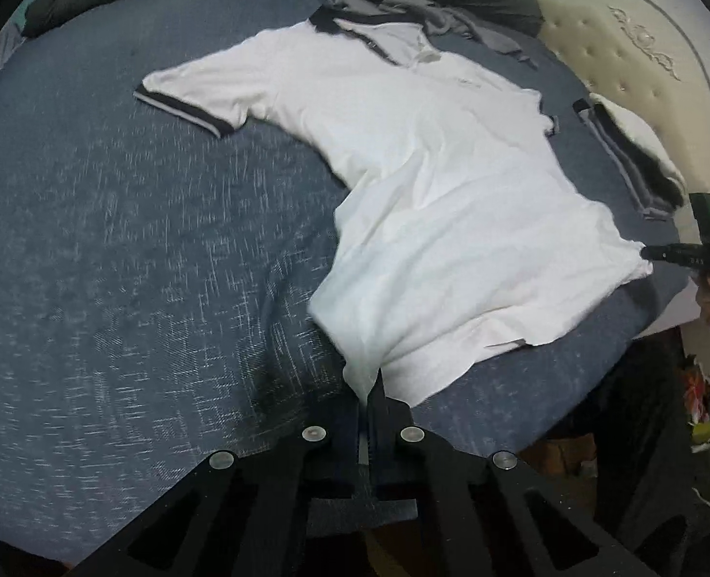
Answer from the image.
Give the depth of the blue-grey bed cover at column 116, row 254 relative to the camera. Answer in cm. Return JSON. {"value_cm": 19.1}
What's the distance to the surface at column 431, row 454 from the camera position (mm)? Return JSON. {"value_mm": 68}
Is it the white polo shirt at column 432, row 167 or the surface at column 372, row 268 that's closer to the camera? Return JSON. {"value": "surface at column 372, row 268"}
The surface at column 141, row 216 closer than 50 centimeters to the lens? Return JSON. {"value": true}
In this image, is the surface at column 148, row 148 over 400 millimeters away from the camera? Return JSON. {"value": false}
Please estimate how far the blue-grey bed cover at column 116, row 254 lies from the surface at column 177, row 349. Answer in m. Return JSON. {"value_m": 0.102}
